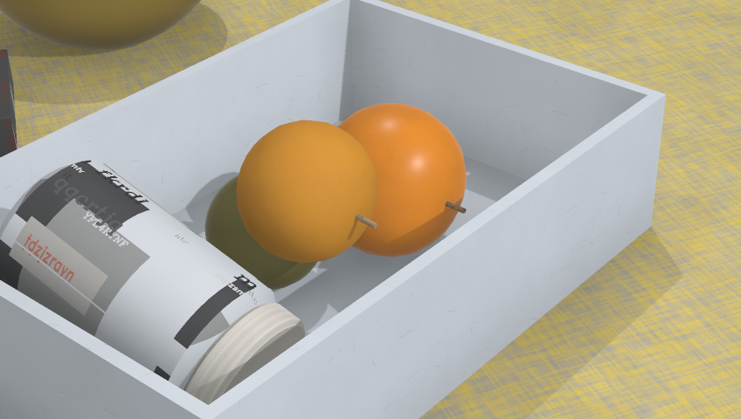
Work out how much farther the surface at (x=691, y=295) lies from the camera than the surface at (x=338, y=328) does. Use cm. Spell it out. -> Fourteen centimetres.
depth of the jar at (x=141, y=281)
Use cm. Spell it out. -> Fifty-one centimetres.
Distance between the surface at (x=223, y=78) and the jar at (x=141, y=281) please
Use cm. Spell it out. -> Twenty centimetres.
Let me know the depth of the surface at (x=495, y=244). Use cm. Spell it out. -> Fifty-six centimetres.
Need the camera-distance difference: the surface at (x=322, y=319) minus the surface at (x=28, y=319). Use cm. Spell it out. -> Eleven centimetres.
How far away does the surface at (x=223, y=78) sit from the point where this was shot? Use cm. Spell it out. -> Sixty-eight centimetres.
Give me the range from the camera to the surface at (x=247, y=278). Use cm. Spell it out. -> Fifty-three centimetres.
